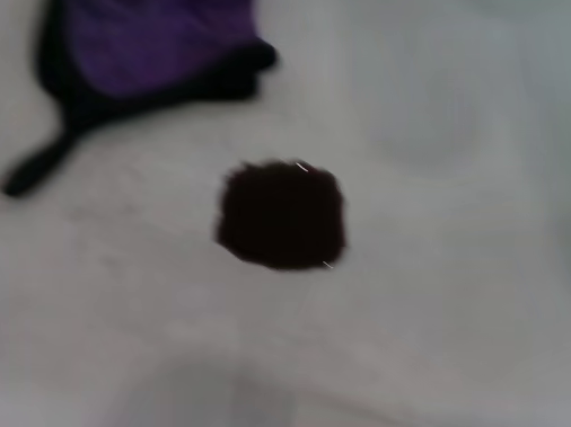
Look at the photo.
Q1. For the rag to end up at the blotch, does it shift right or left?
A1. right

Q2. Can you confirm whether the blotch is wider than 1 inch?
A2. Yes

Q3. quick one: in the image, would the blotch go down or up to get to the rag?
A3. up

